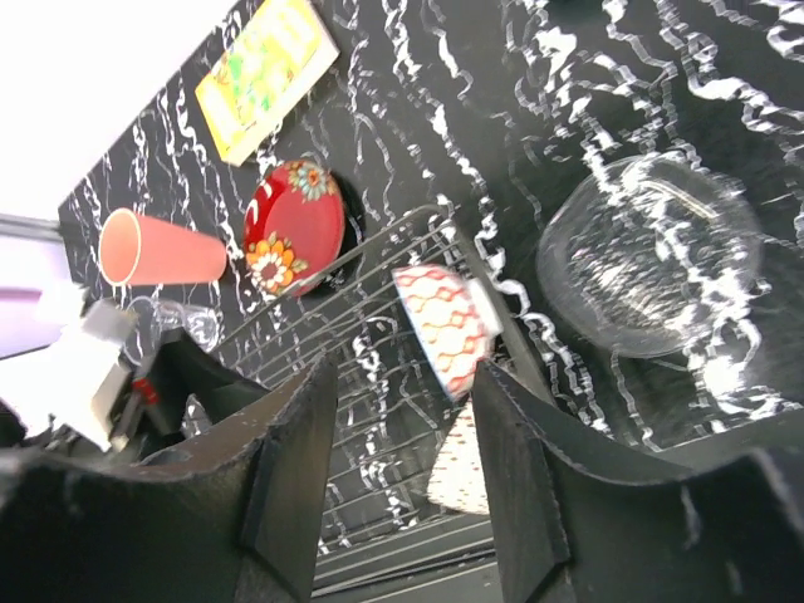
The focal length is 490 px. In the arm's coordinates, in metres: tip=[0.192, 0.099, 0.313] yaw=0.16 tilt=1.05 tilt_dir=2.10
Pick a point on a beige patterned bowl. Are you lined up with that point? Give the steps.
Beige patterned bowl: pixel (450, 310)
Where the gripper would land, going straight down: (603, 349)
Gap right in the picture ≈ -0.080 m
Gap up in the picture ≈ 0.030 m
Picture right, in the arm's axes = (cos(yaw), sin(yaw)) = (cos(0.16), sin(0.16)) = (0.987, 0.159)
Picture up, in the arm's axes = (-sin(yaw), cos(yaw)) = (-0.159, 0.987)
Move = gap right · picture right + gap up · picture up = -0.080 · (0.987, 0.159) + 0.030 · (-0.159, 0.987) = (-0.084, 0.017) m
Goal = tip + move = (0.192, 0.099) + (-0.084, 0.017) = (0.108, 0.116) m
Distance to move = √((-0.084)² + 0.017²) = 0.086 m
Lined up (within 0.02 m)? 0.086 ≥ 0.02, so no
